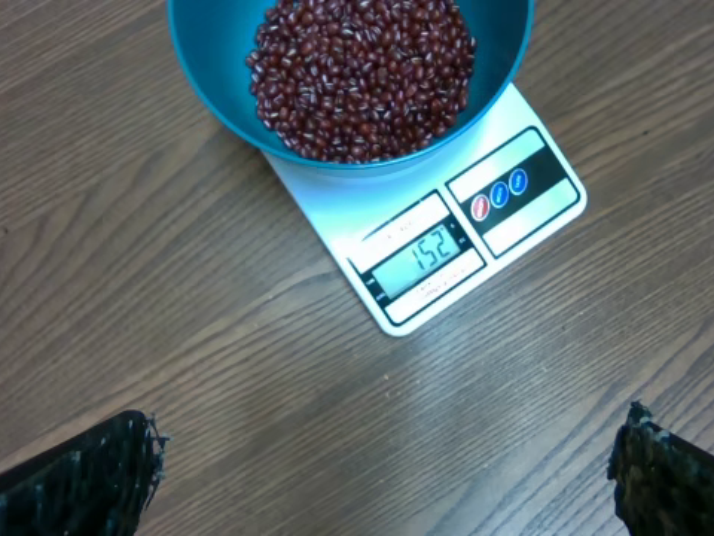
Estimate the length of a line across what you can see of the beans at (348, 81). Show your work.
Actual size ~ 12.2 cm
Edge pixels: (252, 81), (469, 81)
Size in the image = 469 - 252 = 217 px
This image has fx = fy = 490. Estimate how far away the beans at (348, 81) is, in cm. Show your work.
Depth = focal length * actual size / size in the image = 490 * 12.2 / 217 = 27.5 cm
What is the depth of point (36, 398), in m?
0.293
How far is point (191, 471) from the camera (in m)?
0.289
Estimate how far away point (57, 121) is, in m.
0.316
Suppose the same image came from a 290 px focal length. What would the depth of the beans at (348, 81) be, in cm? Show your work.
Depth = focal length * actual size / size in the image = 290 * 12.2 / 217 = 16.3 cm
